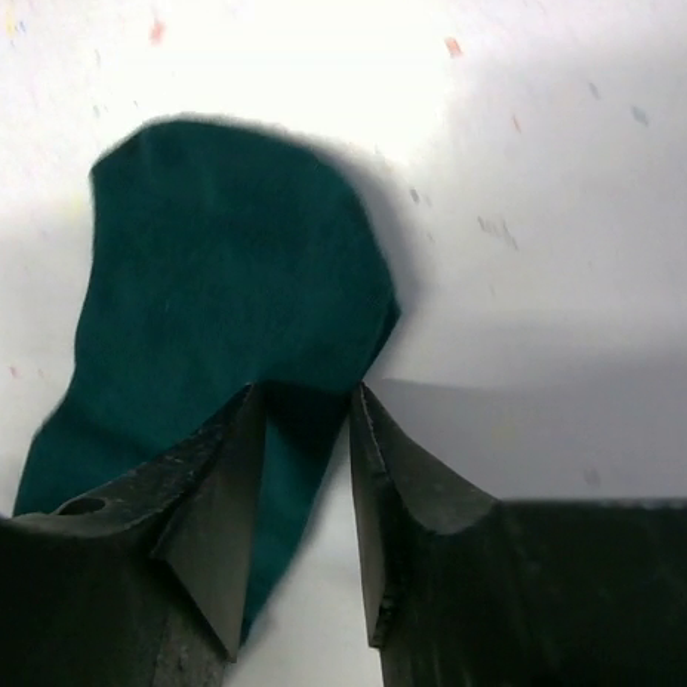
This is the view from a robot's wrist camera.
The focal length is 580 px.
jaw tip to the fabric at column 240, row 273 distance:
0.04 metres
